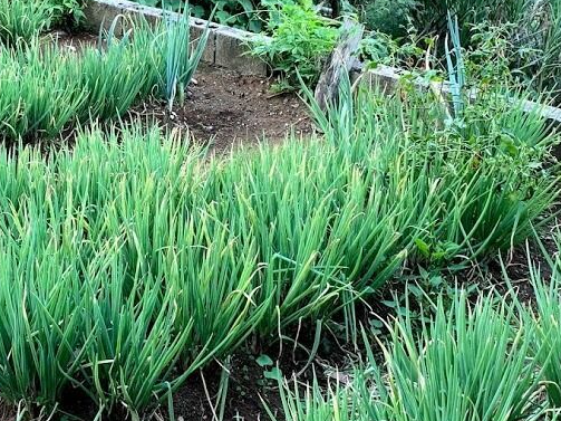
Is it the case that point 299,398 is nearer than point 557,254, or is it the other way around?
point 299,398

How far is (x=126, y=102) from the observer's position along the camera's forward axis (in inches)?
166

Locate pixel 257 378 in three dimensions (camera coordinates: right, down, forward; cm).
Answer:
(-7, 46, 265)

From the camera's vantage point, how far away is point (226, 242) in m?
2.61

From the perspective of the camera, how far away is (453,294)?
255 centimetres

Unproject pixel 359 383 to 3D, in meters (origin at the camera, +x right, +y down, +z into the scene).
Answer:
(0.17, 0.37, 2.12)

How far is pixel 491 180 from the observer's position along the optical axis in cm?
326

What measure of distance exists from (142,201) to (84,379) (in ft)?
1.90

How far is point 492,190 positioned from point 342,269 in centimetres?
70

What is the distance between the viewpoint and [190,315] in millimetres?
2404

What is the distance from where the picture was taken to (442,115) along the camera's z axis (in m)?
3.60

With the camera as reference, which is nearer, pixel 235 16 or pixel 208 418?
pixel 208 418

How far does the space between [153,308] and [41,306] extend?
294mm

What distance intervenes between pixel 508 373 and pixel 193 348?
30.9 inches

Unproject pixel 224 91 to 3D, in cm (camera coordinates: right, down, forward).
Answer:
(-30, -63, 501)

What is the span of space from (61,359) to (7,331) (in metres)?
0.15

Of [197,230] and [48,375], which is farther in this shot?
[197,230]

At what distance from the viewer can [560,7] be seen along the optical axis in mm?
7430

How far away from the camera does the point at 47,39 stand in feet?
16.5

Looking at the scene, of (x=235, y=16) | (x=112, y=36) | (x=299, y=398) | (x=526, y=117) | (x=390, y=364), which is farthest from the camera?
(x=235, y=16)

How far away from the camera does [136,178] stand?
2.89 m

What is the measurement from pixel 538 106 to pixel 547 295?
1.54 m

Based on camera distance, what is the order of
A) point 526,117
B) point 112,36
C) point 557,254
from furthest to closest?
point 112,36, point 526,117, point 557,254
